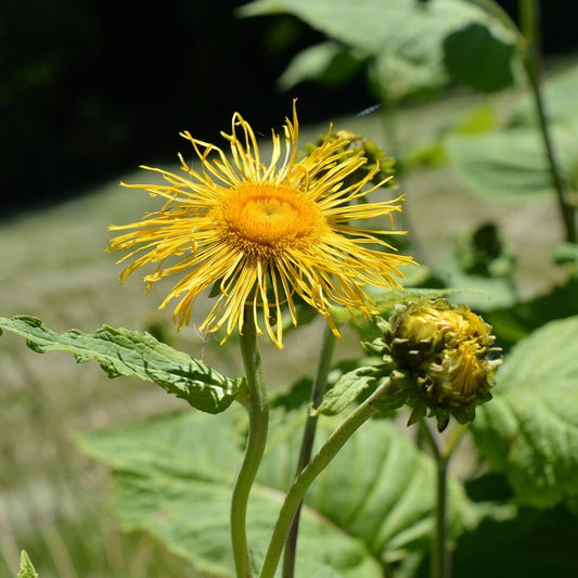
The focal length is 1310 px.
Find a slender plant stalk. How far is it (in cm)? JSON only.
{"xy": [311, 475], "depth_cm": 30.0}
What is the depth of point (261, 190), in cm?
33.2
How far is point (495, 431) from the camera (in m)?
0.426
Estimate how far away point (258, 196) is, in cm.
33.0
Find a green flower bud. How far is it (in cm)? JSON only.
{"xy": [439, 359], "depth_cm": 29.6}
